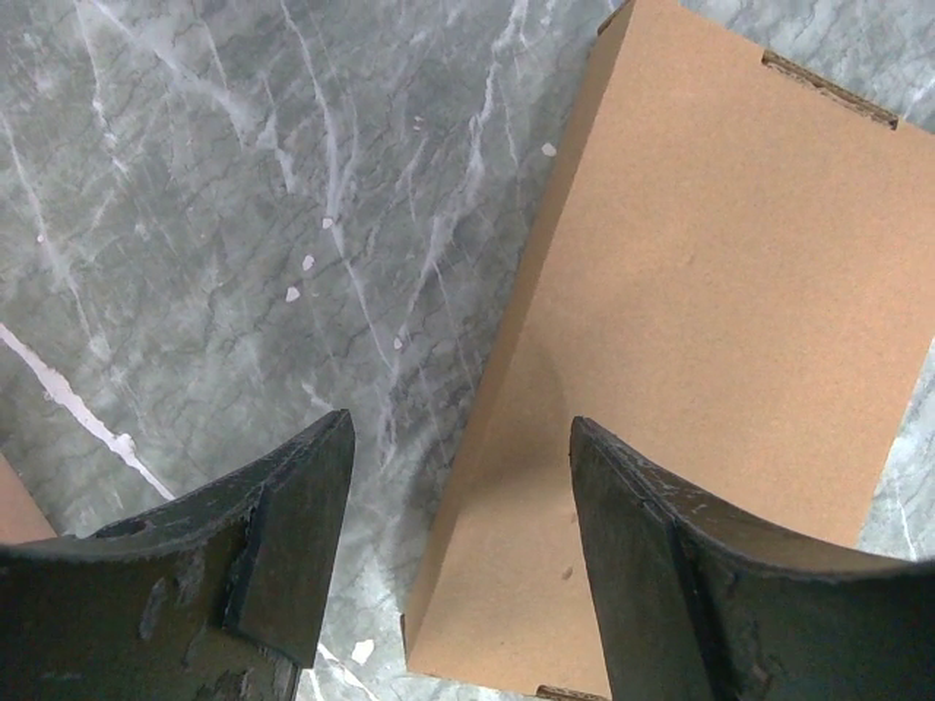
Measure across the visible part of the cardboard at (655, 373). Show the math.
Actual size ≈ 13.1 cm
Edge pixels: (502, 321), (887, 452)
Size in pixels = √((887 − 502)² + (452 − 321)²) = 407 px
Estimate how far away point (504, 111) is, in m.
0.18
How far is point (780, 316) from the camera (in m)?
0.17
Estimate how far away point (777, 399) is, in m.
0.17
